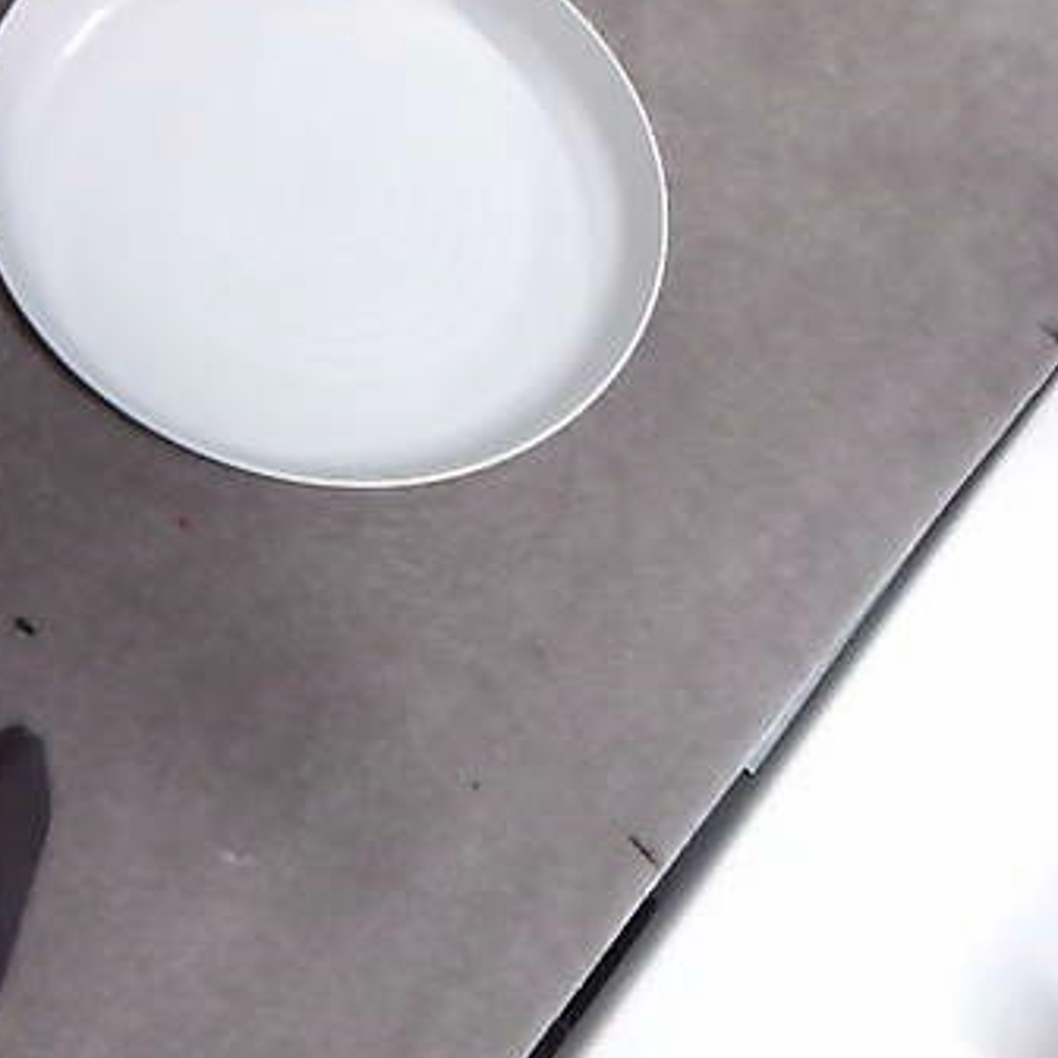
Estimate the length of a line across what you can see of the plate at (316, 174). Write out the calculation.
True span ≈ 18.9 cm
Edges: (0, 24), (637, 343)
Span in the image = √((637 - 0)² + (343 - 24)²) = 712 px
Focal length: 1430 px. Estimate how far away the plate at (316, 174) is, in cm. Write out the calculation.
Distance from the camera = focal length × true span / span in the image = 1430 × 18.9 / 712 = 38.0 cm
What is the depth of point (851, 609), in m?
0.404
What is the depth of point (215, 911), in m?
0.326
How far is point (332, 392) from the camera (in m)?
0.378
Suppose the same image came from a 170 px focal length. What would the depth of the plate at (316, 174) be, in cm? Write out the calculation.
Distance from the camera = focal length × true span / span in the image = 170 × 18.9 / 712 = 4.5 cm
